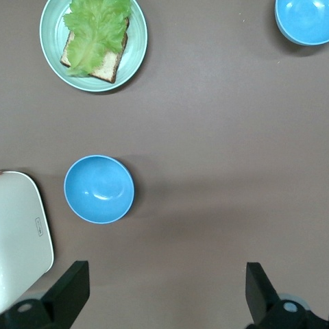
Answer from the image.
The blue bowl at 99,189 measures 5.3 inches across.
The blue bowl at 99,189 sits 21.5 inches from the camera.
